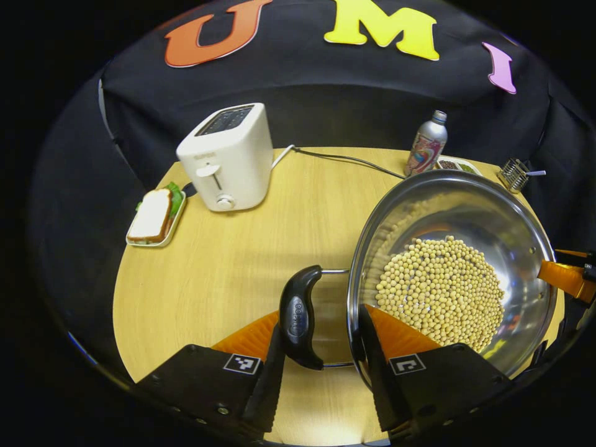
Query: Could you estimate how far the point at x=417, y=164 is from the camera? Reply in plain English.
Result: 10.9 inches.
Query: Please compute the straight-line distance between the point at x=417, y=164 and the point at x=213, y=325. Reply in plain English.
Result: Somewhere around 15.5 inches.
Query: How far from the point at x=455, y=279 is the point at x=375, y=154? Reply in plain English.
Result: The distance is about 11.6 inches.
Query: Which object lies further away from the lens, the point at x=213, y=325 or the point at x=351, y=295? Reply in plain English.
Result: That would be the point at x=213, y=325.
